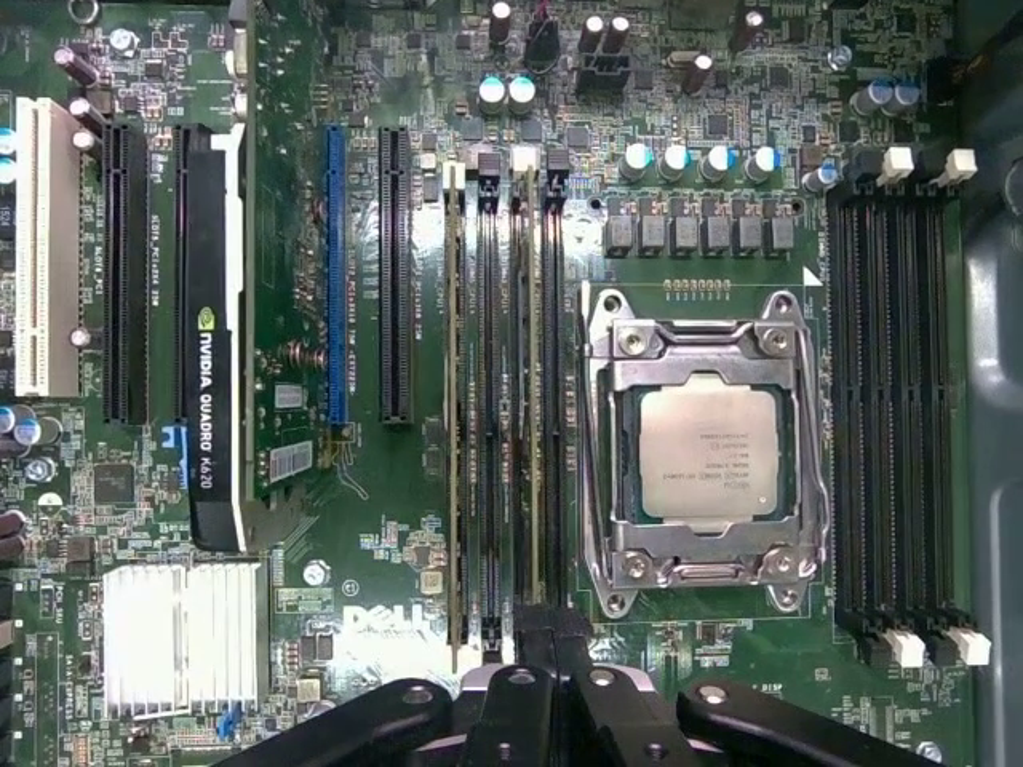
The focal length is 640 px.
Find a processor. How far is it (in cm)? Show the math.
Position in the image: (710, 454)
Edges: (708, 376), (708, 531)
Apparent size = 531 - 376 = 155 px
Real size ≈ 4.8 cm
Depth = focal length · real size / apparent size = 640 · 4.8 / 155 = 19.8 cm
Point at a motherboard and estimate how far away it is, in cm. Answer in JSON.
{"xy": [398, 528], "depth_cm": 19.7}
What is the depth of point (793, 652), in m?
0.202
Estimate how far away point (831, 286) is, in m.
0.206
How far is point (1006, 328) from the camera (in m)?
0.200
